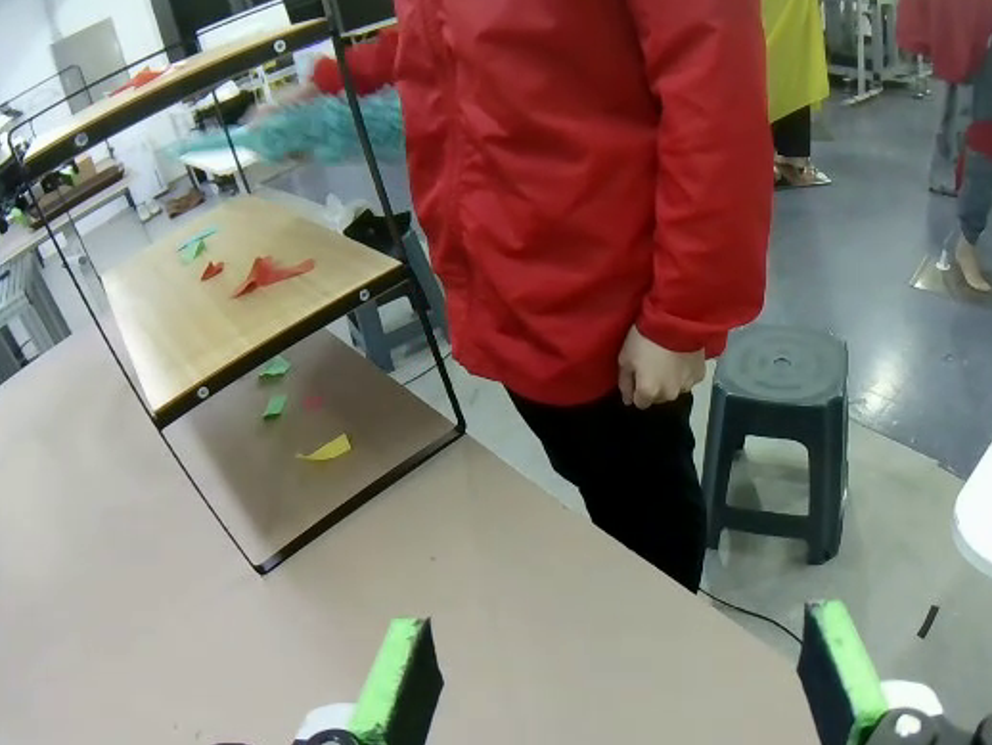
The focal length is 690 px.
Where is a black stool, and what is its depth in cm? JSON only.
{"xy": [772, 383], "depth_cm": 128.0}
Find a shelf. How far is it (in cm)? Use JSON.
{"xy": [209, 305], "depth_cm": 48.3}
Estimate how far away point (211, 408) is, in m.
0.670
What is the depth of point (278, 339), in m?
0.425
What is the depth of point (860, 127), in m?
3.579
